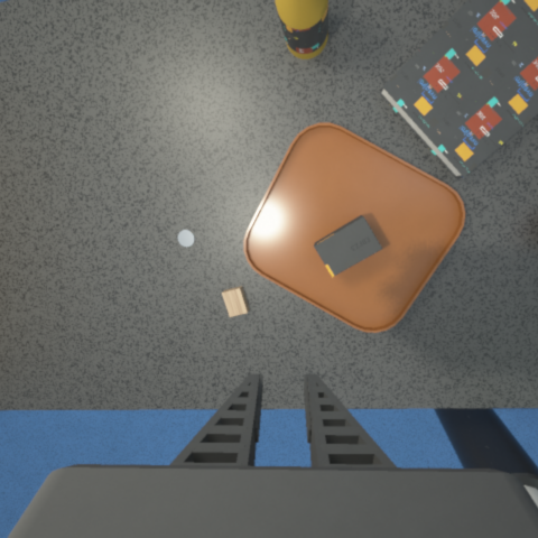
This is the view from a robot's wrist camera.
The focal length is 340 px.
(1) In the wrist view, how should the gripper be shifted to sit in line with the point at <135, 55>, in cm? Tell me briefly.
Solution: Roughly 18.0 centimetres left and 17.1 centimetres up.
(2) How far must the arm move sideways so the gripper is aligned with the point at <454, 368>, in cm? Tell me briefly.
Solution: About 21.7 centimetres right, I think.
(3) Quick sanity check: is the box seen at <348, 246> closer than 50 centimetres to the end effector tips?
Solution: yes
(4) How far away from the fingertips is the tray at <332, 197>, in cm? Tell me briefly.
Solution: 29.6 centimetres from the fingertips.
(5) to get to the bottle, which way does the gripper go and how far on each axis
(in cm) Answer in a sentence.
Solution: Move 1.7 centimetres right, 17.9 centimetres up and 25.7 centimetres forward.
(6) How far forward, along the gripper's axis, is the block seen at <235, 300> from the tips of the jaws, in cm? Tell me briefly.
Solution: Roughly 26.6 centimetres.
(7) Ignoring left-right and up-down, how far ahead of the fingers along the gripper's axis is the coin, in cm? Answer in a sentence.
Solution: The coin is 30.2 centimetres ahead.
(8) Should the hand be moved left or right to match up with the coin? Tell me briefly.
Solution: My answer: left.
